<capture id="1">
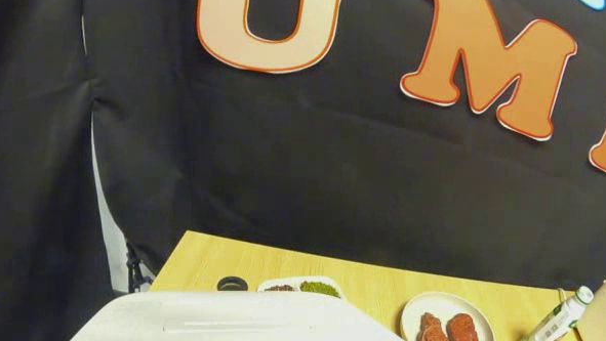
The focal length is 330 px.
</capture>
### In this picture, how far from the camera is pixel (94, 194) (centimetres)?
79.9

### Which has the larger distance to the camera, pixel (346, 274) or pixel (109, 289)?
pixel (109, 289)

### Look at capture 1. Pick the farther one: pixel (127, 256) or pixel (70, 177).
pixel (127, 256)

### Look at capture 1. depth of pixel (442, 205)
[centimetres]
63.6

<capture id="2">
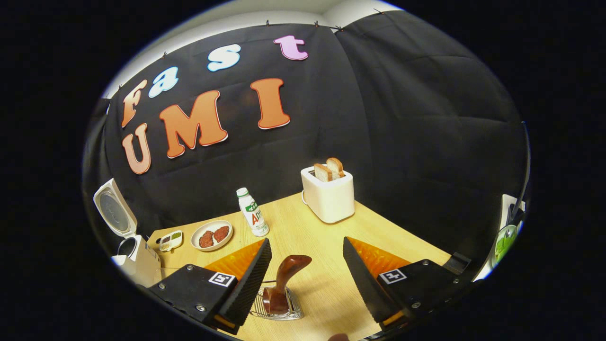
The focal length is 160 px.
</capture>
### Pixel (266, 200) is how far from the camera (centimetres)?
75.4

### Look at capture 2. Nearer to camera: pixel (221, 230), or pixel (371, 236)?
pixel (371, 236)

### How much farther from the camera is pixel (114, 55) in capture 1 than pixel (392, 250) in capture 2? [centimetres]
32.5

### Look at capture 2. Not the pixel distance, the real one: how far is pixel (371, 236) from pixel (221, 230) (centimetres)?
52.9

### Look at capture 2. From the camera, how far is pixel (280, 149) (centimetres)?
70.0

